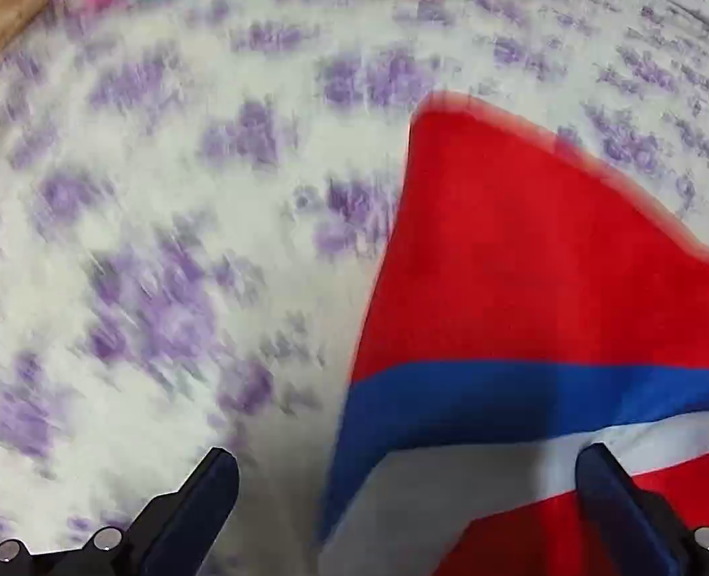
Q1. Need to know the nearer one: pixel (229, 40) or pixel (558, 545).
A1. pixel (558, 545)

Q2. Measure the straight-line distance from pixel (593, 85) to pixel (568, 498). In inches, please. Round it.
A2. approx. 11 in

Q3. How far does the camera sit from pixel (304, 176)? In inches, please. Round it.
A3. approx. 7 in

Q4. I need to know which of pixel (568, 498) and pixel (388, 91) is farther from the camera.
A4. pixel (388, 91)

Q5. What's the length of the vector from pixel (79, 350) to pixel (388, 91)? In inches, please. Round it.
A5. approx. 7 in

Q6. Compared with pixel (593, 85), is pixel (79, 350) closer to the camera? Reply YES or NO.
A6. YES

